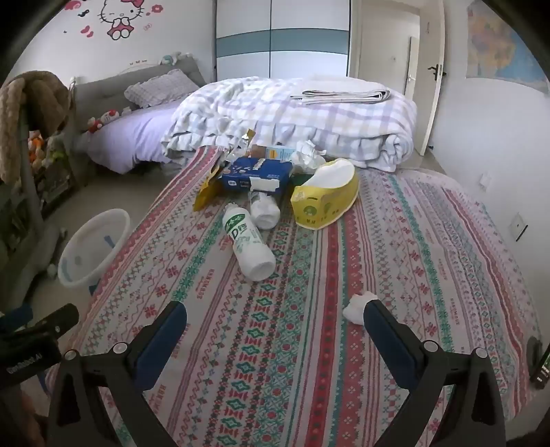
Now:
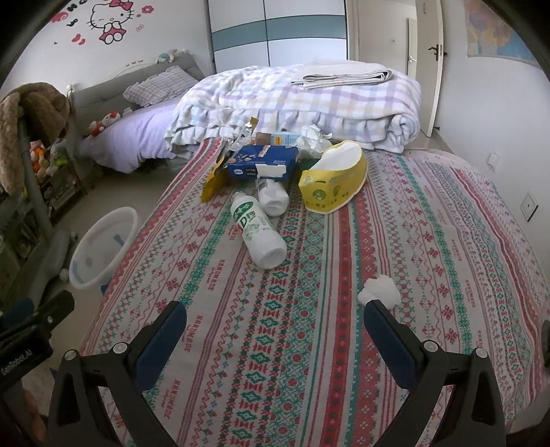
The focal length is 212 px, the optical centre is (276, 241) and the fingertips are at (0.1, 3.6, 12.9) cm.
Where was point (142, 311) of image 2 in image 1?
[130, 315]
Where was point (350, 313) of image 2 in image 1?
[335, 328]
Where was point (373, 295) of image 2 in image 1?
[358, 311]
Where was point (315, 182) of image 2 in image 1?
[307, 198]
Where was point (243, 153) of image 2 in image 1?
[238, 165]
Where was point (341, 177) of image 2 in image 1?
[332, 195]
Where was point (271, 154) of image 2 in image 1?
[266, 167]
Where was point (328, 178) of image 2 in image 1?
[320, 195]
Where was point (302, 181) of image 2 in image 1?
[294, 196]
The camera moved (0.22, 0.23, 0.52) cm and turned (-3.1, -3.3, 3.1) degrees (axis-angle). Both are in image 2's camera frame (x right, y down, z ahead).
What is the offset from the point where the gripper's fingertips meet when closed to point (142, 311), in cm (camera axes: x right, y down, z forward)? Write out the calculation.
Same point in image 1: (130, 315)
Lens distortion: too large to triangulate
Depth ~ 18.9 cm
Right of the camera ~ -14.7 cm
Down from the camera ~ 7.7 cm
From the fingertips = (right, down, depth) - fingertips = (-14.7, 7.7, 18.9) - (0.1, 3.6, 12.9) = (-14.8, 4.1, 6.0) cm
Between the fingers? no
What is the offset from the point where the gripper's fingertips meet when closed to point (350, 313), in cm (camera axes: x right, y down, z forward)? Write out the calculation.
Same point in image 1: (335, 328)
Lens distortion: small
With the camera's turn undone = (335, 328) rotated by (3.1, 3.3, -3.1) degrees = (351, 313)
Disparity in x = 351 - 350 = 1 px, too small to triangulate
Depth ~ 18.2 cm
Right of the camera ~ 7.0 cm
Down from the camera ~ 6.8 cm
From the fingertips = (right, down, depth) - fingertips = (7.0, 6.8, 18.2) - (0.1, 3.6, 12.9) = (6.9, 3.2, 5.3) cm
Between the fingers? no
